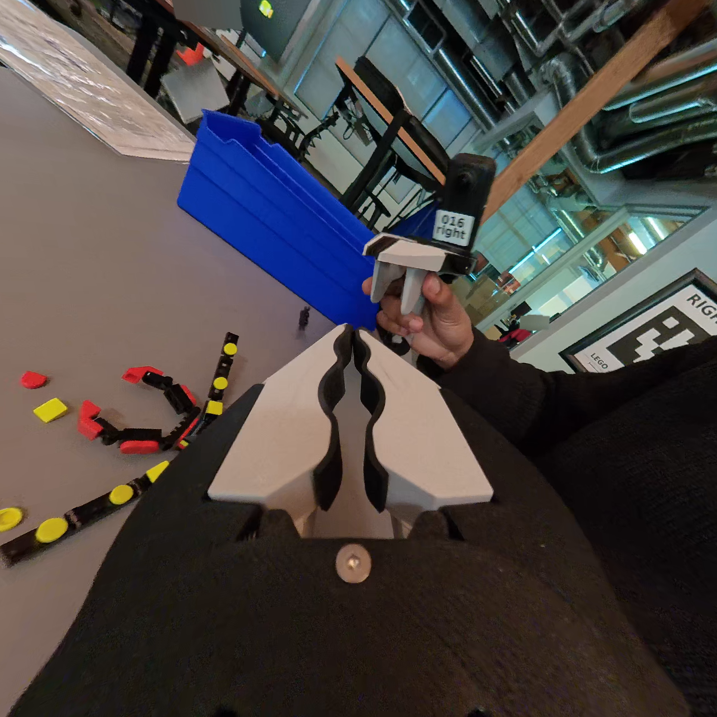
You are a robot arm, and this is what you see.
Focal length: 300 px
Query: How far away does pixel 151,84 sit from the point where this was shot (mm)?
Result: It's 2430 mm away.
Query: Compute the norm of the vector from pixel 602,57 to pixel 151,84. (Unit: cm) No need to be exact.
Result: It's about 406 cm.
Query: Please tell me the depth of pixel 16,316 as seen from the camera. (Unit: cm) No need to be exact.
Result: The depth is 16 cm.
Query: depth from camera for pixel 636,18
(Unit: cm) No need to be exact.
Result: About 250 cm from the camera.
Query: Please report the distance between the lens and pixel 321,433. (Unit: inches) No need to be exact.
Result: 3 in from the camera.
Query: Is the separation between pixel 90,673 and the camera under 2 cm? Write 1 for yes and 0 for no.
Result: 0
